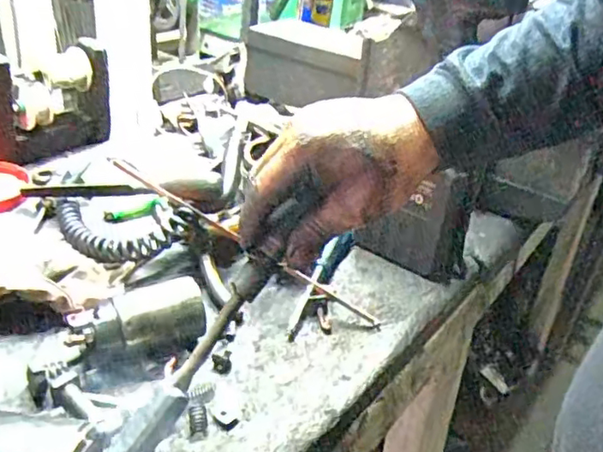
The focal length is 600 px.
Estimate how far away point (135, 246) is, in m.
0.581
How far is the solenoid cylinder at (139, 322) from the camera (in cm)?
50.3
